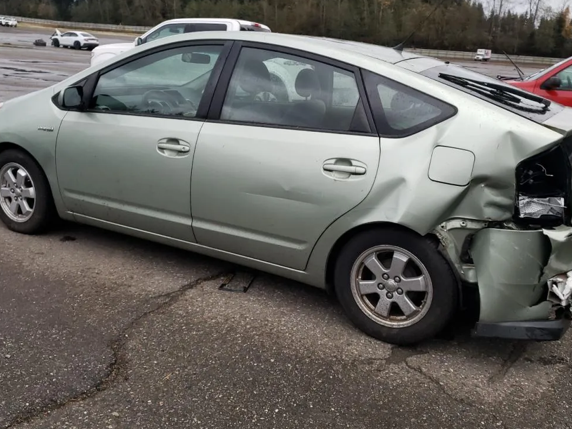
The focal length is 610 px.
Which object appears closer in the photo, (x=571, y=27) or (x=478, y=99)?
(x=478, y=99)

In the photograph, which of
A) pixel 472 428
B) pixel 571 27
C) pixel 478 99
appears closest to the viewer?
pixel 472 428

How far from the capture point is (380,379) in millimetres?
3134

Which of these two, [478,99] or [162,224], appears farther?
[162,224]

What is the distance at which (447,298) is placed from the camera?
3.19 metres

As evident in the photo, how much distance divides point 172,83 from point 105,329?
178 centimetres

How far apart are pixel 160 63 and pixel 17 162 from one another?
1.43 meters

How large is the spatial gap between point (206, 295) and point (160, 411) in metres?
1.26

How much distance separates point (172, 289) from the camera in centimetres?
409

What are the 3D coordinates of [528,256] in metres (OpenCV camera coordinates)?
(1.21, 0.21, 3.04)

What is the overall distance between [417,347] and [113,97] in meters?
2.69

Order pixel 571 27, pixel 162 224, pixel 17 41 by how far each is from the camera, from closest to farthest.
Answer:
1. pixel 162 224
2. pixel 17 41
3. pixel 571 27

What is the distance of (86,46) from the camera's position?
145 feet

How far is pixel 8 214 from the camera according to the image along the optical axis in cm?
495

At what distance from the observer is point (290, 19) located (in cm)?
7214

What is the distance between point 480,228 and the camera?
311 centimetres

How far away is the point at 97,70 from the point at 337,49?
1835 mm

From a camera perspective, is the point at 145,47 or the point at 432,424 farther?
the point at 145,47

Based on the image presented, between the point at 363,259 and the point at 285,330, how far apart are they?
2.08 ft

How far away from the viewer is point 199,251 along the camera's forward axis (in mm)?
4139

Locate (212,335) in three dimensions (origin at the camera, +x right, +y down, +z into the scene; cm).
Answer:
(-42, 68, 350)

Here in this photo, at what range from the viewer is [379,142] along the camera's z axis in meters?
3.35

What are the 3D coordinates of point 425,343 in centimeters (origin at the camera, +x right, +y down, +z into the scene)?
(80, 74, 351)
